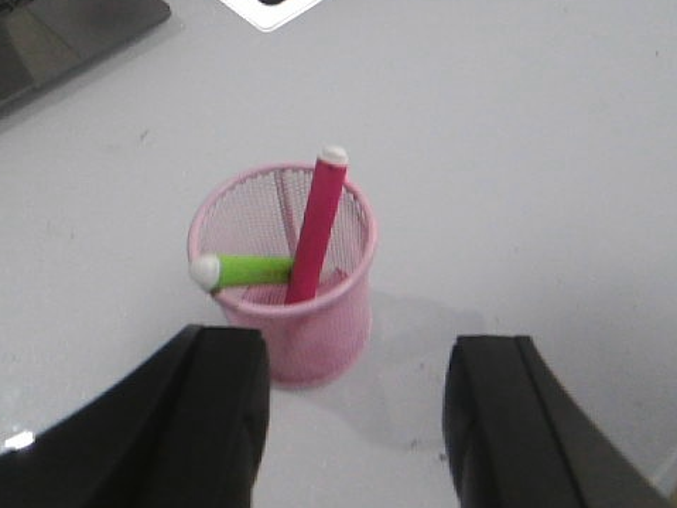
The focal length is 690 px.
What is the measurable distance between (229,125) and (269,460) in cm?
24.3

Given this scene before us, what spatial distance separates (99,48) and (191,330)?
1.604 ft

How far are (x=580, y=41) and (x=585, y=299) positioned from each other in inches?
8.92

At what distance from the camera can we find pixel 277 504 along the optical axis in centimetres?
36.2

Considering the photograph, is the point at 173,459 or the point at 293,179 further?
the point at 293,179

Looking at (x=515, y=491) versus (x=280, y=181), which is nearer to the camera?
(x=515, y=491)

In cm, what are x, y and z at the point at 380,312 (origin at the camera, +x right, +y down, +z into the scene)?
(2.5, 3.5, 41.6)

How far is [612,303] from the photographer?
1.338 feet

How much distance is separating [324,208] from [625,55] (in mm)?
314

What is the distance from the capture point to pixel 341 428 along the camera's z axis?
1.247ft

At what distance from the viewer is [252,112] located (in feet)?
1.667

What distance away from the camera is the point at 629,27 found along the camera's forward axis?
0.531m

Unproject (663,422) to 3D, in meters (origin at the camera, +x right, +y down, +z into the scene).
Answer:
(0.173, 0.089, 0.370)

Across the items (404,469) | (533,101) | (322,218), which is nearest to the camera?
(322,218)

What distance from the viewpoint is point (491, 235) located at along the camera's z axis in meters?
0.438

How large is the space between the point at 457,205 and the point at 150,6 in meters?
0.310

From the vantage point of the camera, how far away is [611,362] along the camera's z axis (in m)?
0.389

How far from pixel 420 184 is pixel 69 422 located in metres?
0.392

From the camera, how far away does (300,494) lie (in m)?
0.364

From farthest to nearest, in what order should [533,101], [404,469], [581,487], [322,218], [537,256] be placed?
[533,101], [537,256], [404,469], [322,218], [581,487]

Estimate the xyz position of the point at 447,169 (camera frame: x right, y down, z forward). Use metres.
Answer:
(0.074, -0.058, 0.469)

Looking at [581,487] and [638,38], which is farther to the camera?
[638,38]

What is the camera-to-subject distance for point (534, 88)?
0.504 metres
